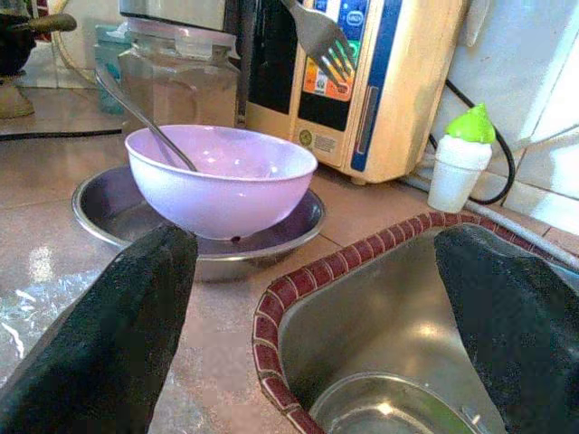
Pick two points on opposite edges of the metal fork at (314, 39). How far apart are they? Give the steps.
True span ≈ 2.4 cm
Edges: (303, 48), (337, 25)
Span in the image = sqrt((337 - 303)^2 + (48 - 25)^2) = 41 px
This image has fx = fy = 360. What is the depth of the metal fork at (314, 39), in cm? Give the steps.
Depth = focal length * true span / span in the image = 360 * 2.4 / 41 = 21.1 cm
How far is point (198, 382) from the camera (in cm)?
16.5
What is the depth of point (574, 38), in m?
0.379
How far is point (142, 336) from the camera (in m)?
0.066
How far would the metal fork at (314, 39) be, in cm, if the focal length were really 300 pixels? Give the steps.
Depth = focal length * true span / span in the image = 300 * 2.4 / 41 = 17.6 cm
